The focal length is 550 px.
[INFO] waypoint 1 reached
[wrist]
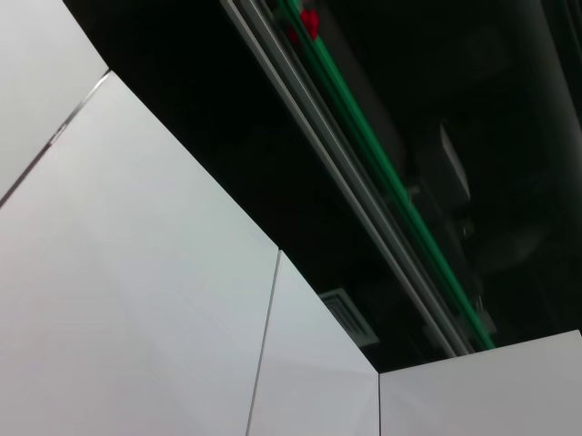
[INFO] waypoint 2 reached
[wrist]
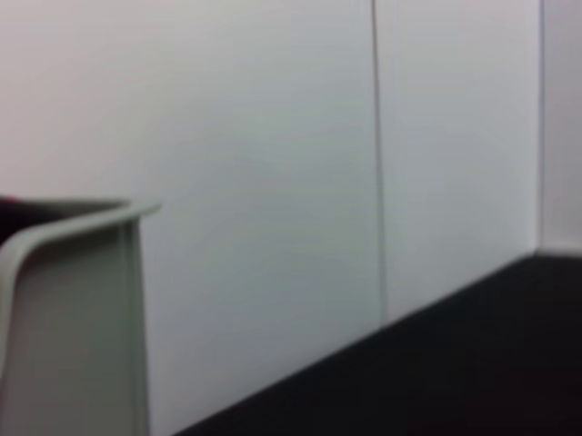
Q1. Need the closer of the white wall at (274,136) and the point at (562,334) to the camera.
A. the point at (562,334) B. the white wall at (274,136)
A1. B

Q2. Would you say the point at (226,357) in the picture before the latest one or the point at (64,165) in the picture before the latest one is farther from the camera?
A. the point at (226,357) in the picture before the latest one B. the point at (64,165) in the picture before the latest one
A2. A

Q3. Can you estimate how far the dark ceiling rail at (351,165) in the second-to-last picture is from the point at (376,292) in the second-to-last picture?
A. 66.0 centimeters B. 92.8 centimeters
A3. B

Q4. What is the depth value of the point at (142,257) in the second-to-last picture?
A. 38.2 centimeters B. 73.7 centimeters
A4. B

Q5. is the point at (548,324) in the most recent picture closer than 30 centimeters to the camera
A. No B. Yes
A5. A

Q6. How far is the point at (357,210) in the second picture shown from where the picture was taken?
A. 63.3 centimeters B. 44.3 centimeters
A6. A

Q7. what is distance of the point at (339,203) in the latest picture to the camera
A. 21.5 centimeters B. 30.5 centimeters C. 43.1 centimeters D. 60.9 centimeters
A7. D

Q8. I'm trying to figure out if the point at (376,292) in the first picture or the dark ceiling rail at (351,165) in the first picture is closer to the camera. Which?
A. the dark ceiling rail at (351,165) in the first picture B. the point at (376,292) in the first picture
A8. A

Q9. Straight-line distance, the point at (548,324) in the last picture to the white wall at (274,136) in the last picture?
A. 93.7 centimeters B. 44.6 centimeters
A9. B

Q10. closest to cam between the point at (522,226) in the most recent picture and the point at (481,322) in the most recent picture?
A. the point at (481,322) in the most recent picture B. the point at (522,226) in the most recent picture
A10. A

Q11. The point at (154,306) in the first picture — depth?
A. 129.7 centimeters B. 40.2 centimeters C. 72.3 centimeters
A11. C

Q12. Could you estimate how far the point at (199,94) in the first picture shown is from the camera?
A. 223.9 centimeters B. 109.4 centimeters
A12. A

